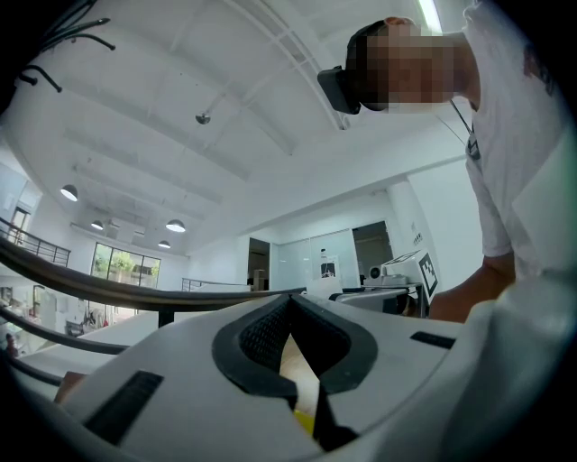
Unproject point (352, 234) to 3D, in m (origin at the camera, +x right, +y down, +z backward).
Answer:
(2.005, 0.117, -4.244)

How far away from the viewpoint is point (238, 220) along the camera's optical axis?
12.034ft

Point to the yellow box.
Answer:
(305, 423)

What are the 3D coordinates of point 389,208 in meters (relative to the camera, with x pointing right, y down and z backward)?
(2.959, -0.662, -3.614)

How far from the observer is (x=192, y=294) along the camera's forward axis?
464 millimetres

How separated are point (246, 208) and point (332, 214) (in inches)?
109.94

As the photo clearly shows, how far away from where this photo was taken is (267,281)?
5029mm

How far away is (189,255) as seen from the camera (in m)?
6.029

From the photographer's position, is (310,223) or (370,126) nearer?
(370,126)

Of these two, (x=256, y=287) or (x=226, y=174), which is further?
(x=226, y=174)

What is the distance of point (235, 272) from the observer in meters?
3.827

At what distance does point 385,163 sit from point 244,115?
2.705 meters

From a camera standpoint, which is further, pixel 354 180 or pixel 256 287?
pixel 256 287

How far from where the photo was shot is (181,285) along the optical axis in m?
5.752

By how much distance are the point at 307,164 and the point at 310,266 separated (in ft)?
10.544

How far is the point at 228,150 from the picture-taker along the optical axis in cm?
302.1

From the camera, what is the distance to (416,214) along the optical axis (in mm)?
1741

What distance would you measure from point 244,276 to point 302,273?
1.941 m
